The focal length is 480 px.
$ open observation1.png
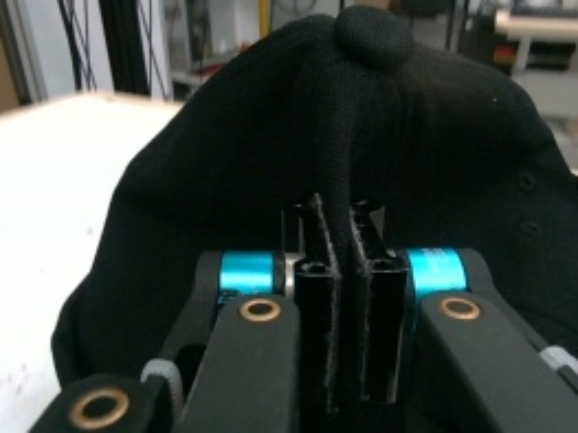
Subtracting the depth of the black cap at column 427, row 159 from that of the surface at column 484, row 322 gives -0.071 m.
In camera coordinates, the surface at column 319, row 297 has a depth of 0.084 m.
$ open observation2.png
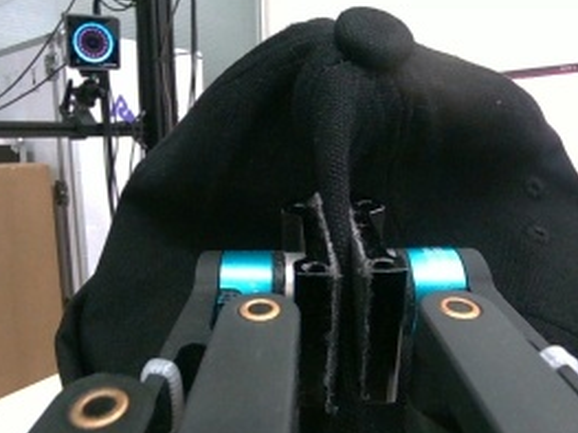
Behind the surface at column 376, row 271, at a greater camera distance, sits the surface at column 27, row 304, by 1.753 m.
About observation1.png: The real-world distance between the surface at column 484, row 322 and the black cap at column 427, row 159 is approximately 0.078 m.
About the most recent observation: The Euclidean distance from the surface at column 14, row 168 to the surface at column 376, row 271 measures 1.976 m.
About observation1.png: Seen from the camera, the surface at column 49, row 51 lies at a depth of 1.816 m.
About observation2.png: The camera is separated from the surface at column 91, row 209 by 1.886 m.
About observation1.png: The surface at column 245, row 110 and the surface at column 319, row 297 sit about 0.060 m from each other.
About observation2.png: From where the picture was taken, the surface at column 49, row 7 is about 2.466 m away.
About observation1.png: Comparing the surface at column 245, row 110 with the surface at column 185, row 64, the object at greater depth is the surface at column 185, row 64.
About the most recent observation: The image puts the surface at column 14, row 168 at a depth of 1.751 m.
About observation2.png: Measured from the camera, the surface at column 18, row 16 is 2.370 m away.
